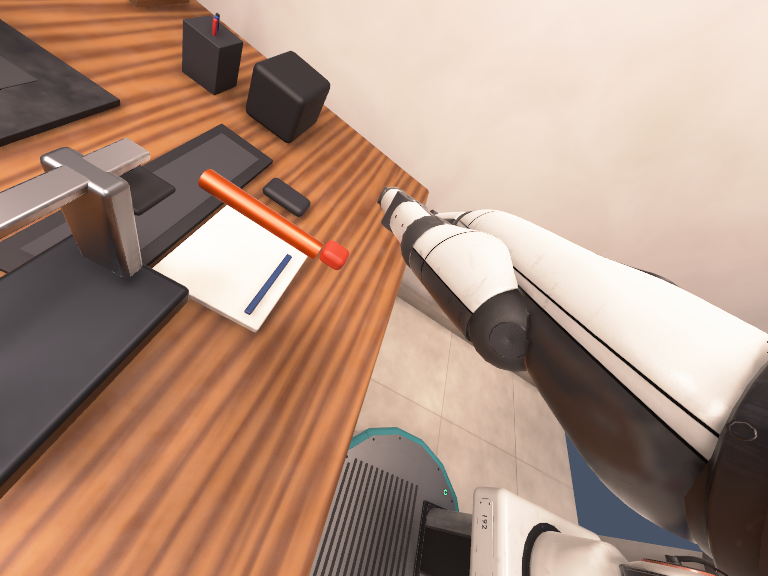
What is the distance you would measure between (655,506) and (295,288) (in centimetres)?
55.4

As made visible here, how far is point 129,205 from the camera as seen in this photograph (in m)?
0.245

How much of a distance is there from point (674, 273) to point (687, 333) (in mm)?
1674

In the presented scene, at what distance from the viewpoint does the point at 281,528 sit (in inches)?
15.08

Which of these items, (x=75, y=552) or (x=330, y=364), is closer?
(x=75, y=552)

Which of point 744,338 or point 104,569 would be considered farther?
point 104,569

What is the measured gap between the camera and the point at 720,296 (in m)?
1.247

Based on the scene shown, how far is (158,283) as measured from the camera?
358mm

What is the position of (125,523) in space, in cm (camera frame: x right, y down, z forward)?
(-28.9, 26.3, 31.3)

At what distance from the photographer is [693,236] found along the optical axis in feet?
3.596

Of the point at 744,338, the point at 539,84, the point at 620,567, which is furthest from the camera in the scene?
the point at 539,84

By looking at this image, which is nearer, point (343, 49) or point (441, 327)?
point (343, 49)

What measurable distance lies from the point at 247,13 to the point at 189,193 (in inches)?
34.79

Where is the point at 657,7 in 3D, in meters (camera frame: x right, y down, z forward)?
(0.703, -0.721, 0.721)

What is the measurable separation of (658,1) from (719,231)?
84.1 cm

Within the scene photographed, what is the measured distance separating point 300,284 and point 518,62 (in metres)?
0.950

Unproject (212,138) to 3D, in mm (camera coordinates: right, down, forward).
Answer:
(-368, -321, 602)

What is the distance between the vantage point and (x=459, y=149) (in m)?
1.090

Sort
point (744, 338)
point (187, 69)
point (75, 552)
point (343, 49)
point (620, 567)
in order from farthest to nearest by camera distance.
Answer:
1. point (343, 49)
2. point (187, 69)
3. point (620, 567)
4. point (75, 552)
5. point (744, 338)

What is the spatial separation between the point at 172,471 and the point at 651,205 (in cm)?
155.1

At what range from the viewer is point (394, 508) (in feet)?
3.081

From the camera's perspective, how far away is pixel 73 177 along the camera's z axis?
21.0 centimetres

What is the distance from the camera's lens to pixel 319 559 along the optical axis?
773 mm
